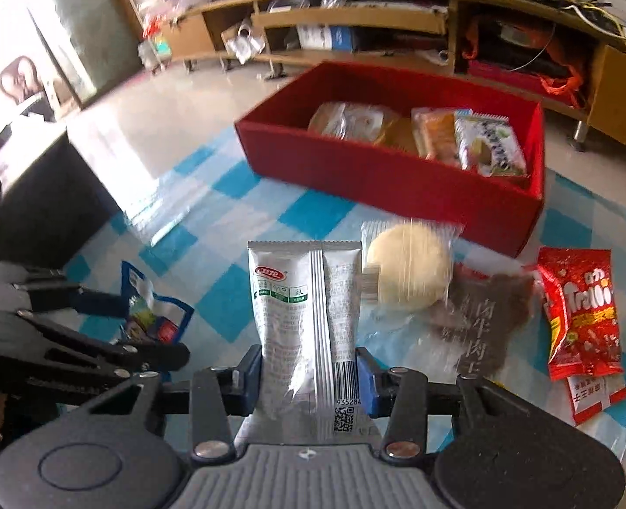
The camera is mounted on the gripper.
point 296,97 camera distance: 36.1 cm
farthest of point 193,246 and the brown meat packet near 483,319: point 193,246
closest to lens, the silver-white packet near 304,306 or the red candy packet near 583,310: the silver-white packet
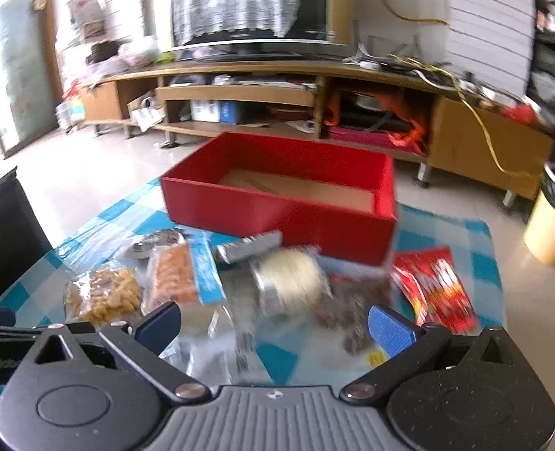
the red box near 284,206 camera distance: 30.4 cm
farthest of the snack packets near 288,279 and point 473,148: point 473,148
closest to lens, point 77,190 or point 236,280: point 236,280
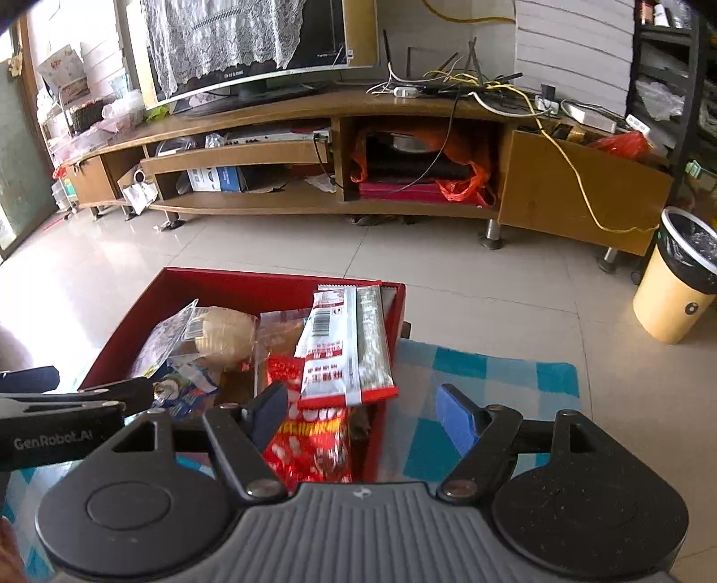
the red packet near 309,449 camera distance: 18.5 cm
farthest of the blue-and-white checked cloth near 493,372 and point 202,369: the blue-and-white checked cloth near 493,372
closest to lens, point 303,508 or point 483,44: point 303,508
